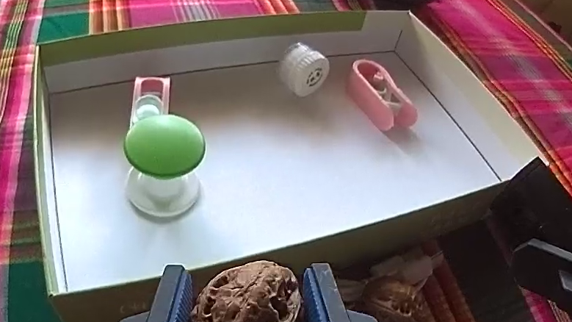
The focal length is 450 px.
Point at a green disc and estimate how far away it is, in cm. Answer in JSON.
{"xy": [165, 145], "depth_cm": 17.8}
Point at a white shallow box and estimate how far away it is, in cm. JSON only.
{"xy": [300, 178], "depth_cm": 21.9}
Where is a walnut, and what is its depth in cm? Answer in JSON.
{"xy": [247, 317], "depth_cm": 10.0}
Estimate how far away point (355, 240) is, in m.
0.165
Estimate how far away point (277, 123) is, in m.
0.242
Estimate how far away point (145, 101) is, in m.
0.211
